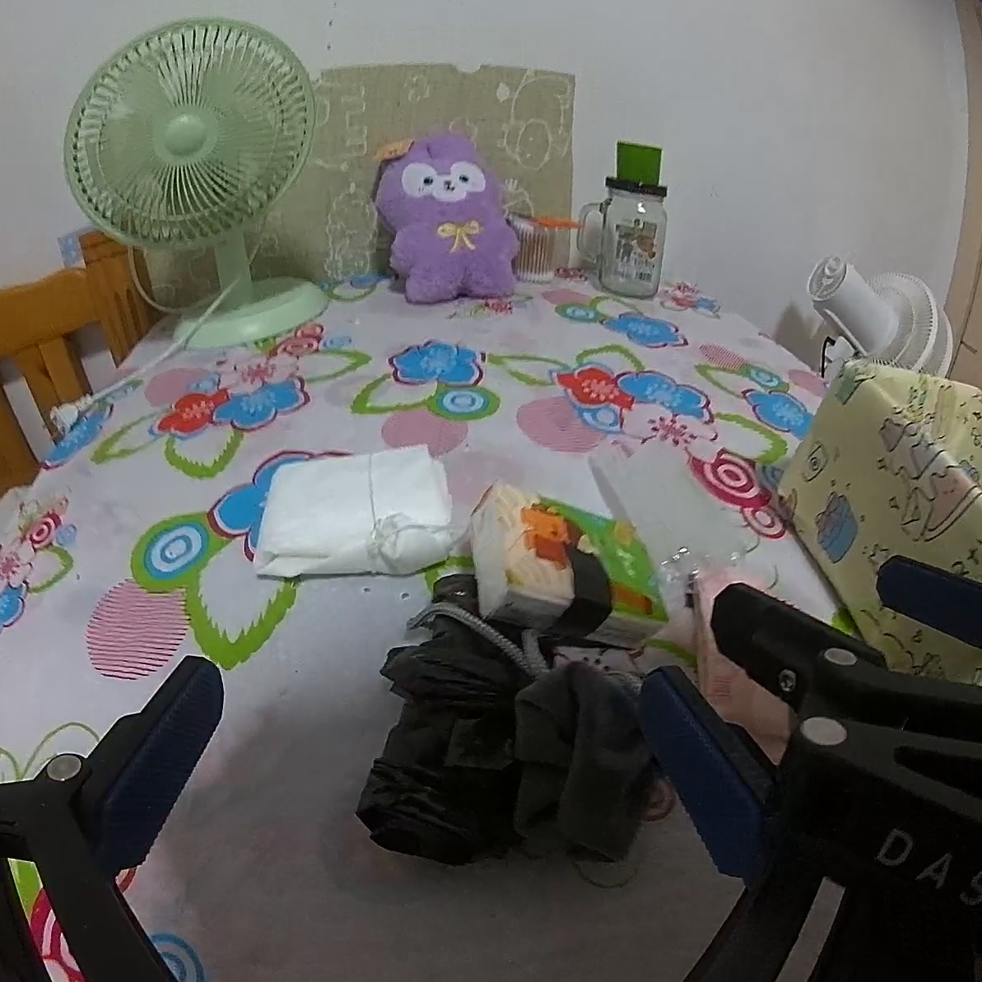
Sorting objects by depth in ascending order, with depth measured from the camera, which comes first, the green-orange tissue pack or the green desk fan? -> the green-orange tissue pack
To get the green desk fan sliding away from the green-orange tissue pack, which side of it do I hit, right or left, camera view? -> right
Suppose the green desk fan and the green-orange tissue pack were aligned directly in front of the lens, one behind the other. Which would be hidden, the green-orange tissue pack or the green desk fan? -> the green desk fan
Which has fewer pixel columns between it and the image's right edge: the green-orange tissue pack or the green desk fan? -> the green-orange tissue pack
